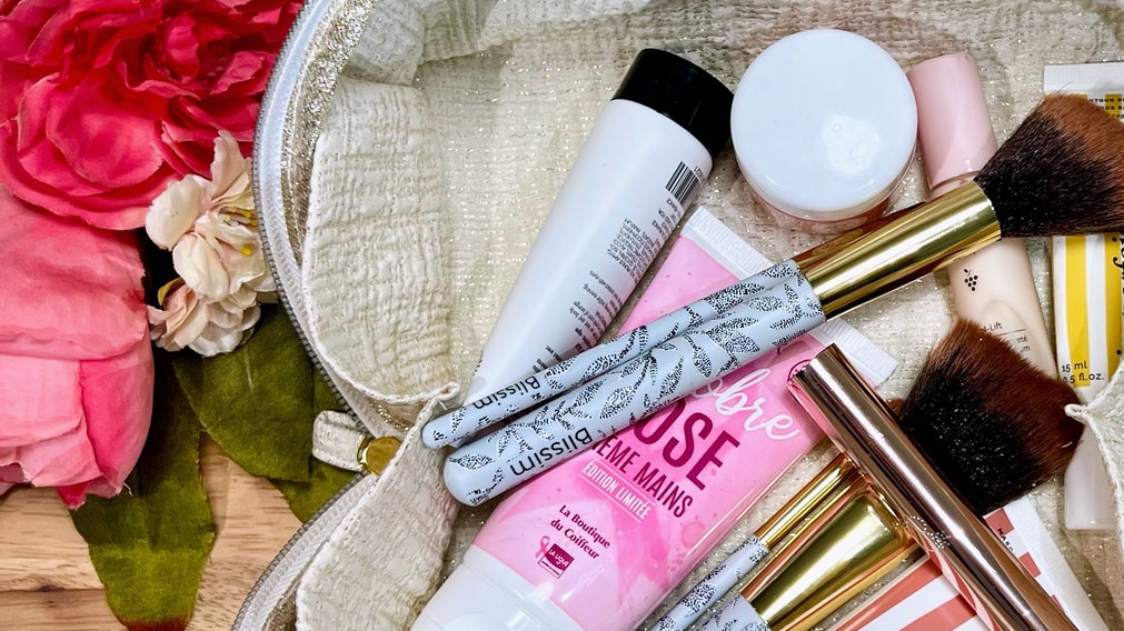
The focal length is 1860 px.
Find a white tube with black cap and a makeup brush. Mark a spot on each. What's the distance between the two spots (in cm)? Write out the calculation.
White tube with black cap: pixel (612, 218), depth ~ 37.6 cm
Makeup brush: pixel (804, 296), depth ~ 36.7 cm
Offset in the image plane ~ 4.2 cm
Depth offset = 37.6 - 36.7 = 0.9 cm
Total distance = sqrt(offset in the image plane**2 + depth offset**2) = sqrt(4.2**2 + 0.9**2) = 4.3 cm
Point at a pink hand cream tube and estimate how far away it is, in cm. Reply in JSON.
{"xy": [619, 513], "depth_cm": 36.7}
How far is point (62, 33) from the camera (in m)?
0.348
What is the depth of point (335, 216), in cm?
35.8
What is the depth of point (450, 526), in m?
0.384
